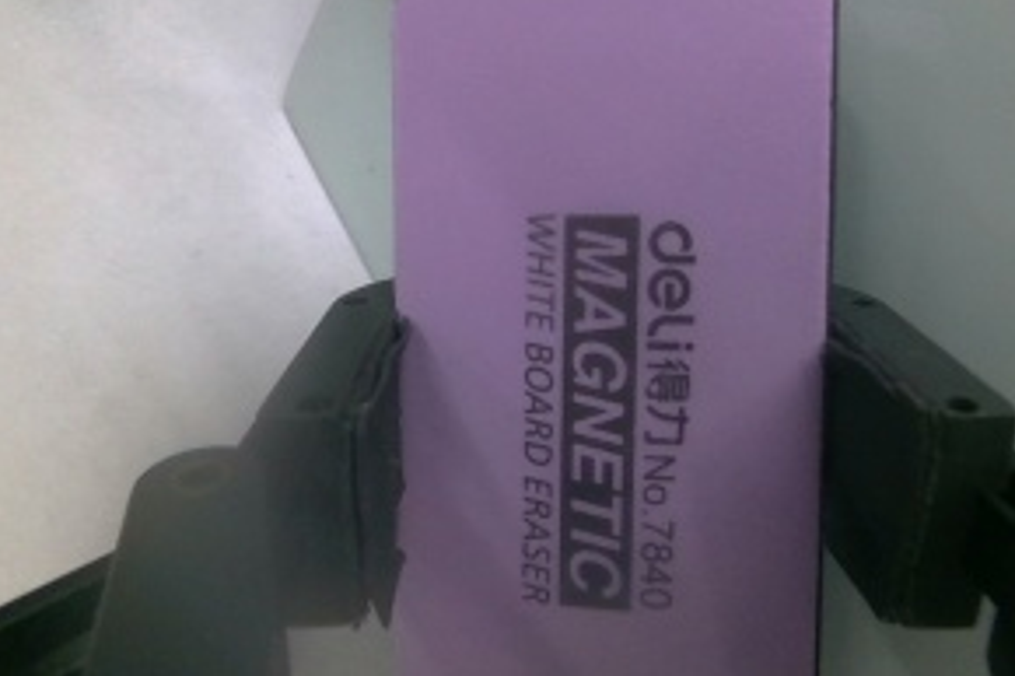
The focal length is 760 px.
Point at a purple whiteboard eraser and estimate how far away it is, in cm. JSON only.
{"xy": [610, 75], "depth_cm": 7.8}
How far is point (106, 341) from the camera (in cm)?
15.6
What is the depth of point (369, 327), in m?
0.083
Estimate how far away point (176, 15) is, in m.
0.223
